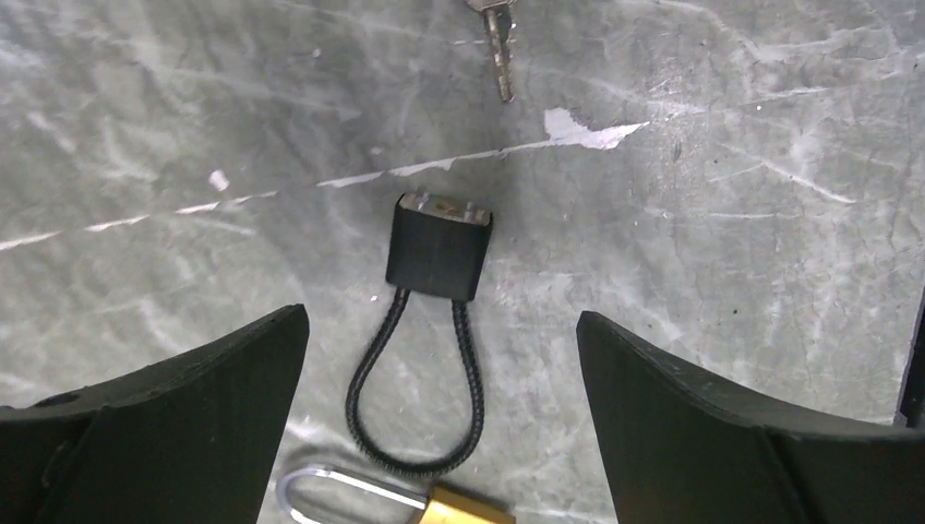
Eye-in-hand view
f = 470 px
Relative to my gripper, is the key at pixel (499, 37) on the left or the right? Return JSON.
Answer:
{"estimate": "right"}
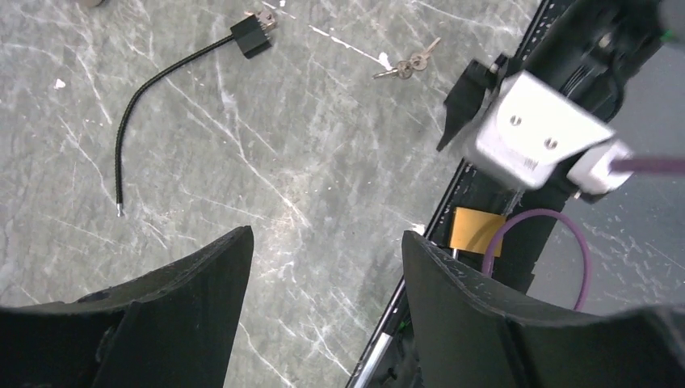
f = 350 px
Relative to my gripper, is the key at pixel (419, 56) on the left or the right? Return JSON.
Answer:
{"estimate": "right"}
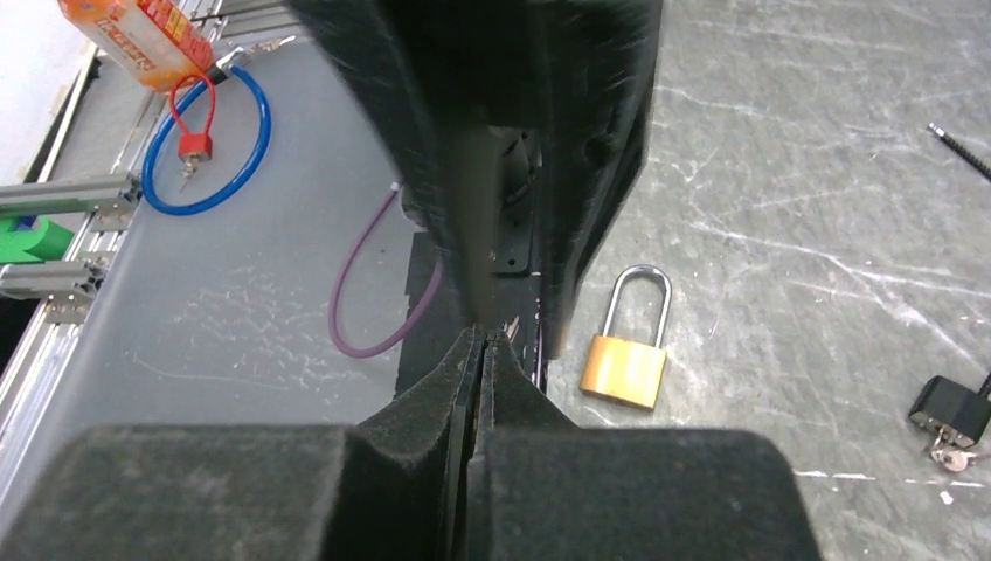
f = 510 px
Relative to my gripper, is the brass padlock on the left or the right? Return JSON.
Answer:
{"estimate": "right"}
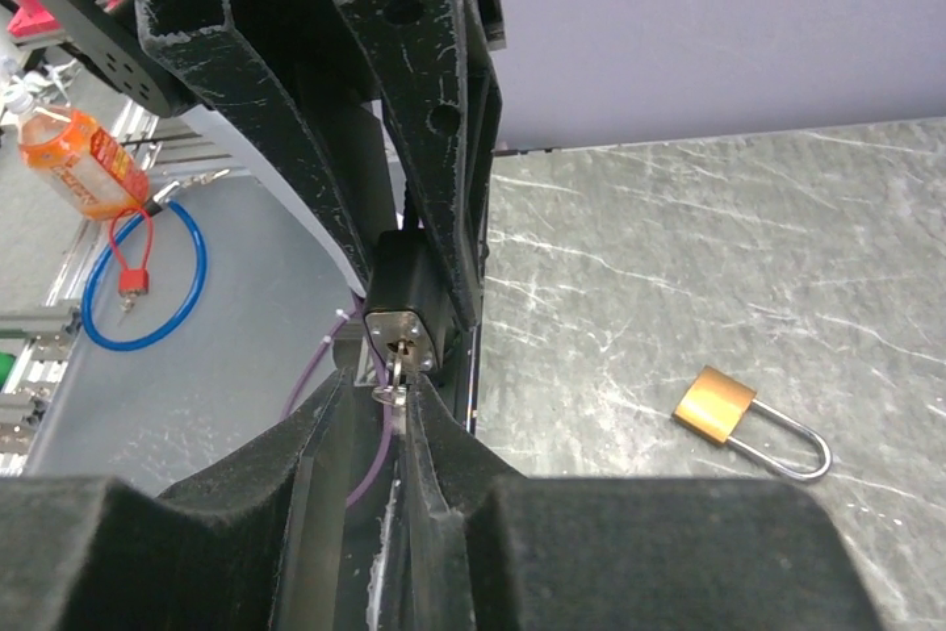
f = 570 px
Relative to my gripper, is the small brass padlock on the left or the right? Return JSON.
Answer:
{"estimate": "right"}
